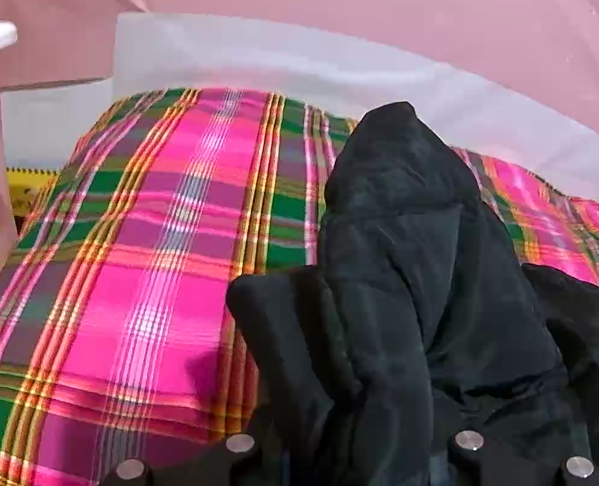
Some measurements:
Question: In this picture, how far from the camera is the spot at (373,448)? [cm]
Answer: Somewhere near 7.2 cm.

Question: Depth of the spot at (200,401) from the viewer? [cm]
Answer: The spot at (200,401) sits about 20.7 cm away.

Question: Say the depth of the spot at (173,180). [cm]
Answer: I'd estimate 37.0 cm.

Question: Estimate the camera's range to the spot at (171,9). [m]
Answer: 0.519 m.

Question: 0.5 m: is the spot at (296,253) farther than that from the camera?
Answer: no

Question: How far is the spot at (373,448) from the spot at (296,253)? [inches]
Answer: Close to 10.6 in.

